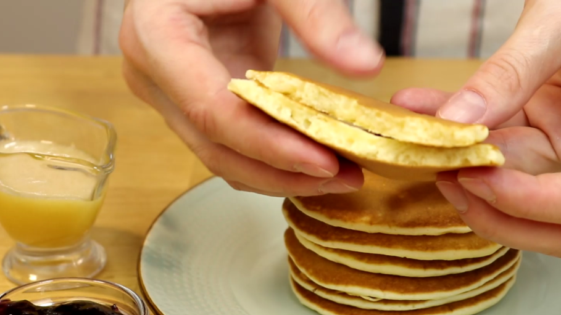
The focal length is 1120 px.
**Length of the pancake at [366, 142]? Tell me briefly.**
Around 113 mm, longest side.

**Tell me the distance between the camera and the glass pitcher. Tell me briefly.**
Estimated at 565 mm.

